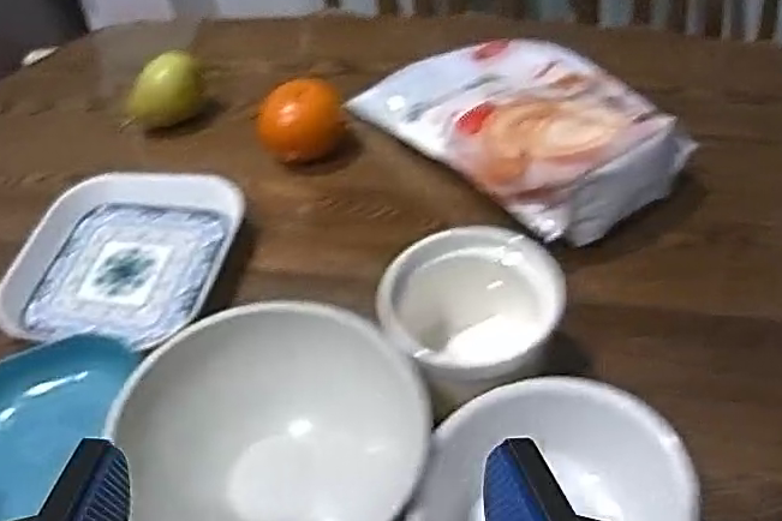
[request] Edge to edge, how wide is the orange @ [299, 125]? Use a full sentence.
[reply] From the image, the width of the orange @ [299, 125] is estimated at 0.061 meters.
[request] Depth check: which is nearer the camera, the teal dish @ [12, 427] or the orange @ [299, 125]? Use a full sentence.
[reply] Depth-wise, of the teal dish @ [12, 427] and the orange @ [299, 125], the nearer is the teal dish.
